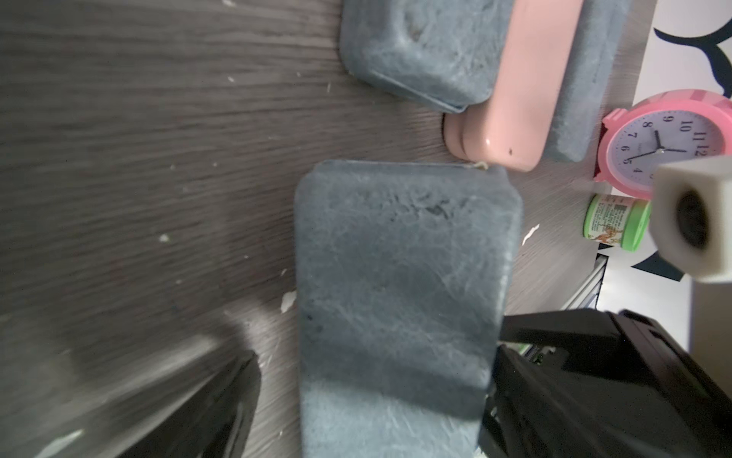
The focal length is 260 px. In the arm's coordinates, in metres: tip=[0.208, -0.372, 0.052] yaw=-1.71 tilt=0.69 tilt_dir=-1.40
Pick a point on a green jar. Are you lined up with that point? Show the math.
Green jar: at (615, 221)
Spot straight below the gripper: (327, 317)
Offset right in the image ≈ 0.386 m
Offset up in the image ≈ -0.016 m (measured in the arm's xy plane; from this camera angle, the point appears above the landing spot)
Image right, in the arm's axes = (cos(yaw), sin(yaw)) = (cos(-1.71), sin(-1.71)) = (-0.139, -0.990)
Image up, in the arm's axes = (-sin(yaw), cos(yaw)) = (0.990, -0.139)
Move = offset right * image right + offset up * image up = 0.386 * (-0.139, -0.990) + (-0.016) * (0.990, -0.139) = (-0.069, -0.380) m
New position = tip + move = (0.208, -0.372) + (-0.069, -0.380) = (0.139, -0.752) m
Length of the move = sqrt((-0.069)^2 + (-0.380)^2) = 0.386 m
Lined up (within 0.02 m)? 0.386 >= 0.02, so no
